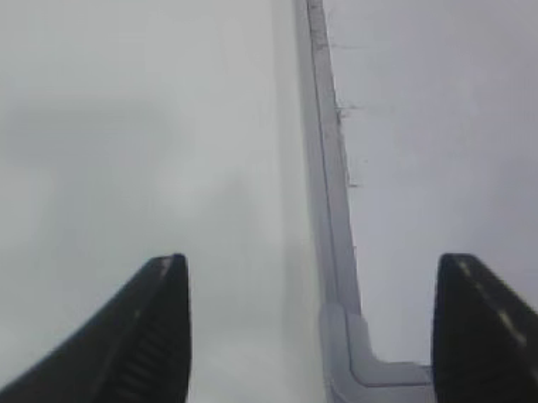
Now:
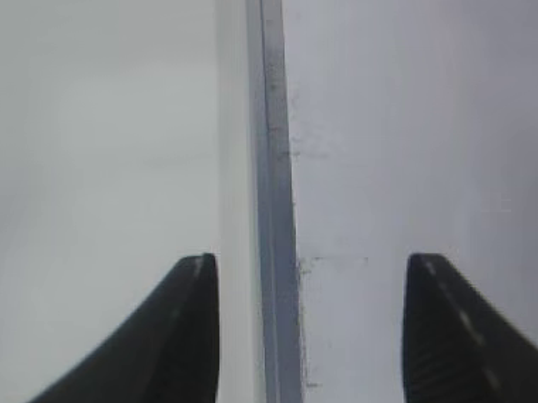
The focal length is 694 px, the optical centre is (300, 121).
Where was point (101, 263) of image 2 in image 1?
[186, 114]
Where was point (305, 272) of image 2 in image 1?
[344, 116]
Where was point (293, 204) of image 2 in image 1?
[332, 74]
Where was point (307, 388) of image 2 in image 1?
[350, 186]
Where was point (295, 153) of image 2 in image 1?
[332, 45]
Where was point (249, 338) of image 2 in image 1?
[302, 164]
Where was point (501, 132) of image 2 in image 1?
[494, 33]
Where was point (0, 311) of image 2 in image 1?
[110, 140]
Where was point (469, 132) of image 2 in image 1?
[468, 33]
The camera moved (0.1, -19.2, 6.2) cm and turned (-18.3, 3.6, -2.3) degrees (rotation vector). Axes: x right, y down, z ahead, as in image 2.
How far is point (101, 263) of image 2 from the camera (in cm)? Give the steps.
Same point in image 1: (186, 114)
Lens distortion: small
Without the rotation = (186, 114) rotated by (18.3, -3.6, 2.3) degrees = (137, -124)
Shift in y = -124 − 263 = -387 px
Pixels from centre = -124 − 121 = -245 px
Depth = (focal length × move down − pixels from centre × move ahead) ÷ shift = (694 × (-19.2) − (-245) × 6.2) ÷ (-387) = (-13324.8 − (-1519)) ÷ (-387) = -11805.8 ÷ (-387) = 30.5 cm
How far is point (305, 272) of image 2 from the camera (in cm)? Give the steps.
Same point in image 1: (344, 116)
Lens distortion: small
Without the rotation = (344, 116) rotated by (18.3, -3.6, 2.3) degrees = (306, -113)
Shift in y = -113 − 272 = -385 px
Pixels from centre = -113 − 121 = -234 px
Depth = (focal length × move down − pixels from centre × move ahead) ÷ shift = (694 × (-19.2) − (-234) × 6.2) ÷ (-385) = (-13324.8 − (-1450.8)) ÷ (-385) = -11874 ÷ (-385) = 30.8 cm
